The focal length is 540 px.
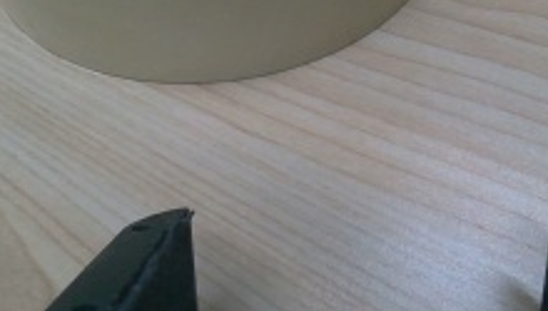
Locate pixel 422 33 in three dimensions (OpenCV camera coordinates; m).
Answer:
(0.040, -0.032, 0.145)

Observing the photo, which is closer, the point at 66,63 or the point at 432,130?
the point at 432,130

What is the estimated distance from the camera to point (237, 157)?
126 millimetres

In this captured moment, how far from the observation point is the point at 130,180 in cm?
12.5

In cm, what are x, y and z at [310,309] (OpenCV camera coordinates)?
(0.7, 3.0, 10.3)

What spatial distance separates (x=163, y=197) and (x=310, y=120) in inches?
1.51

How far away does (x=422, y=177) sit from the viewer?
0.389 ft

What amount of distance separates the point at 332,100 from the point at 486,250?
5.1 centimetres

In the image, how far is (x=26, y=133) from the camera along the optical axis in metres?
0.135

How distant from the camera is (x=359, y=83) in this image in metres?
0.136

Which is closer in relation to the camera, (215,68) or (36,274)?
(36,274)

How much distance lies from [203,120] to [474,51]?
7.2 centimetres

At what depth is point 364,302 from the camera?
103 millimetres

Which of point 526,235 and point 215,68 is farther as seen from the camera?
point 215,68

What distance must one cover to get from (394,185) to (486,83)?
0.039 metres

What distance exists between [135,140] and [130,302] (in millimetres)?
71

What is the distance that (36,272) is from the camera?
113 millimetres

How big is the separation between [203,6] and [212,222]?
0.152 ft

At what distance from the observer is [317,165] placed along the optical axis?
12.3 cm

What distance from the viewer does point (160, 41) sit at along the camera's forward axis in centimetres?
12.9

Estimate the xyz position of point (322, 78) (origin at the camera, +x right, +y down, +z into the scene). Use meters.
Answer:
(0.013, -0.019, 0.138)
